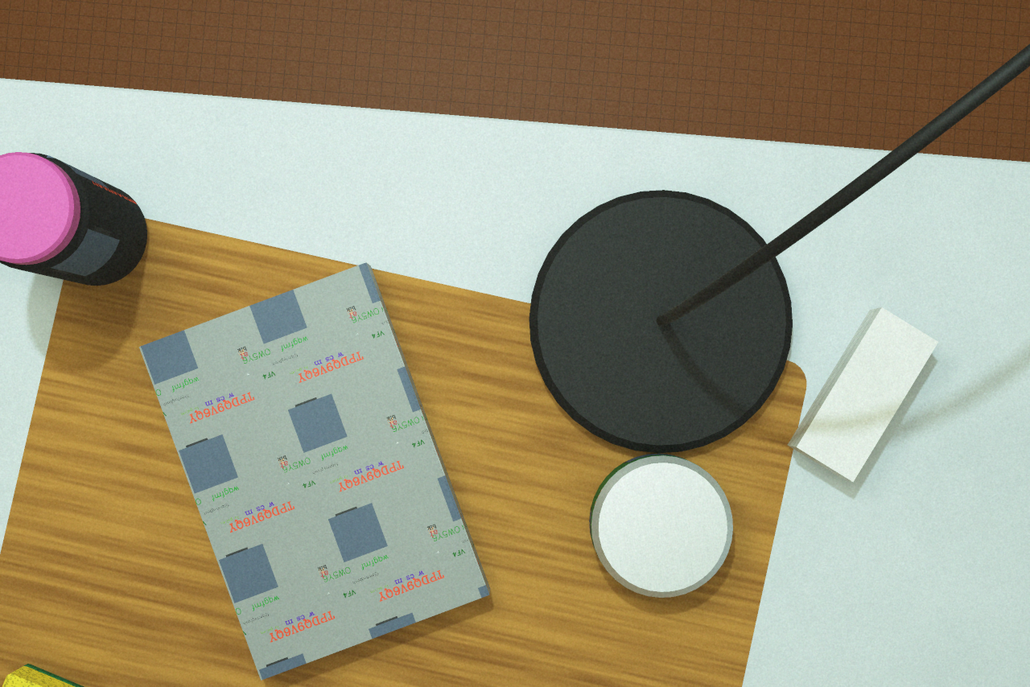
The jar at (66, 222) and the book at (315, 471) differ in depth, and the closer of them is the jar.
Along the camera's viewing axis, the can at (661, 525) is 0.849 m out.
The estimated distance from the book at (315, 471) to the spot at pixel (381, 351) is 0.083 m.
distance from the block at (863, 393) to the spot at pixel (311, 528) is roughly 0.343 m
